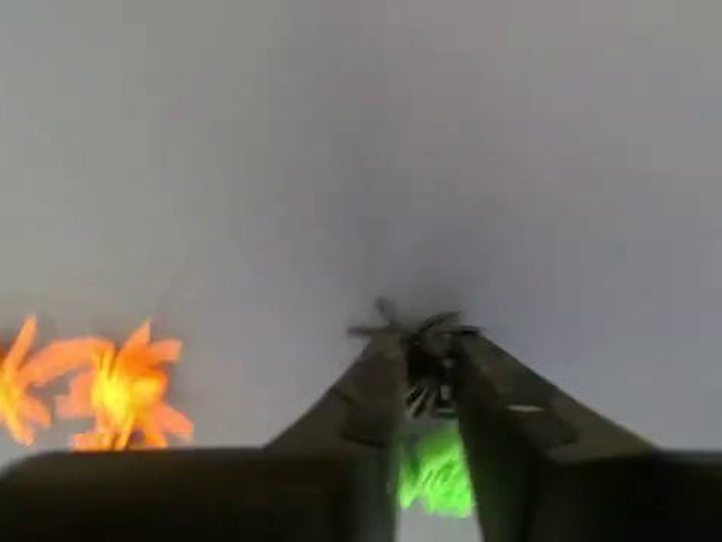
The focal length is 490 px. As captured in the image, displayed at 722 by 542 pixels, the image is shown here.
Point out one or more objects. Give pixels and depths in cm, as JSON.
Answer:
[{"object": "green trinket", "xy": [432, 470], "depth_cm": 11.4}, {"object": "black spider", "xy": [427, 366], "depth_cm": 11.1}]

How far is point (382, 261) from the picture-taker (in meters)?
0.108

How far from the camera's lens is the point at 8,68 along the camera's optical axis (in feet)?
0.331

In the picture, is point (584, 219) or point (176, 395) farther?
point (176, 395)

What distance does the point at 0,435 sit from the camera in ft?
0.424

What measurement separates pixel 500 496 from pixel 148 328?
8.5 cm

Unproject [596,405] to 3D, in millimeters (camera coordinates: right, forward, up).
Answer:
(56, 114, -32)

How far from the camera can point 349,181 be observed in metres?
0.103

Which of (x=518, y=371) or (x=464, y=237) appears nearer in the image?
(x=518, y=371)

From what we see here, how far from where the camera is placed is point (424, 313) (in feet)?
0.364

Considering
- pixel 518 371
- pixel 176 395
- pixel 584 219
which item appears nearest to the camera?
pixel 518 371

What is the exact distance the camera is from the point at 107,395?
0.384ft

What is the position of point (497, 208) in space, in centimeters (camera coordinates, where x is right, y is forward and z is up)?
(2.9, 10.2, 1.3)

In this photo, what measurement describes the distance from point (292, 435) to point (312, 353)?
54 millimetres

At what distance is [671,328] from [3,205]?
0.495 feet

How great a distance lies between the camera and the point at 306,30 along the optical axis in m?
0.094

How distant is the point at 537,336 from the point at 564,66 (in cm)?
5.7

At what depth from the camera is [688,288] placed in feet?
0.341
